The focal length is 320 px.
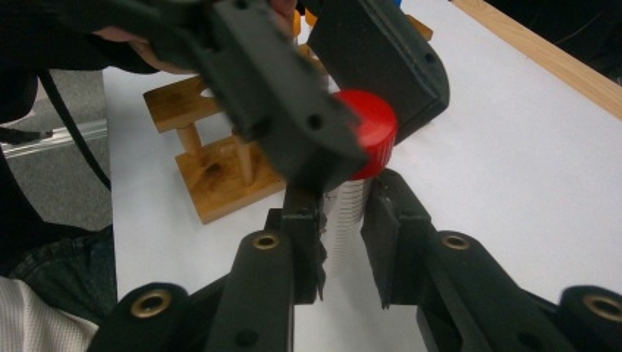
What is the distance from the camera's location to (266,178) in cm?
26.3

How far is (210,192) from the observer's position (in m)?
0.25

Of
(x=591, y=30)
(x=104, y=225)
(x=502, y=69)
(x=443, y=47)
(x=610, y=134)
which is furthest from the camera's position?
(x=591, y=30)

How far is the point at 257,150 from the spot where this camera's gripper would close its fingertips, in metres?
0.18

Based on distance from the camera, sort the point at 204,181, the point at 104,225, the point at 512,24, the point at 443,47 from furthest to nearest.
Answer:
1. the point at 104,225
2. the point at 512,24
3. the point at 443,47
4. the point at 204,181

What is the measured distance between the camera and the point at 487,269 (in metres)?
0.06

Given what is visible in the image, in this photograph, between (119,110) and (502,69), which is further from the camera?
(502,69)

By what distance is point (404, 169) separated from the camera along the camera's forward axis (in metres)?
0.29

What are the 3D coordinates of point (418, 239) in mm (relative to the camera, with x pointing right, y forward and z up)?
(26, 76, -15)

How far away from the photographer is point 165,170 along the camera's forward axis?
0.28 metres

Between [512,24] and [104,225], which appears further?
[104,225]

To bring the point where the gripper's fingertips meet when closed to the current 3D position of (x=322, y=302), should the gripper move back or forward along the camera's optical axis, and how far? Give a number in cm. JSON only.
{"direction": "forward", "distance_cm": 10.5}

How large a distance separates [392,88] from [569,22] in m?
1.56

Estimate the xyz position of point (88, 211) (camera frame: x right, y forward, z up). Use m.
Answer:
(-0.690, 0.986, -0.113)

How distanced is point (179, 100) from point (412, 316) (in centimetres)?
21.3

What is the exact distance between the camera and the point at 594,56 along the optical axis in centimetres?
126.5

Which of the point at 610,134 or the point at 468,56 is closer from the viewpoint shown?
the point at 610,134

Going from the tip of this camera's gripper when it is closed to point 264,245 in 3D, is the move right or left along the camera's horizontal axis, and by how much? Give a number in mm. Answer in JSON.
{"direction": "left", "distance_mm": 19}

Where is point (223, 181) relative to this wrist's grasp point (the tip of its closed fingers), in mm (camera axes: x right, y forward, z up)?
(-80, 148, 2)

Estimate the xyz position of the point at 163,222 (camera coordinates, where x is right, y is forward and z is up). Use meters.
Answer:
(-0.117, 0.252, -0.037)

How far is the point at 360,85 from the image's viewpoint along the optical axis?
0.302 ft

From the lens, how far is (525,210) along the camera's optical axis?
0.876ft

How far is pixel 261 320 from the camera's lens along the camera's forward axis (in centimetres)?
5.0

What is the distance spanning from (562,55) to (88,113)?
1.45 m

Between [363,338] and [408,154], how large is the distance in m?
0.17

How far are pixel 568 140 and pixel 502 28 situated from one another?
25.8 cm

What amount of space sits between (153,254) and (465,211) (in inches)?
9.82
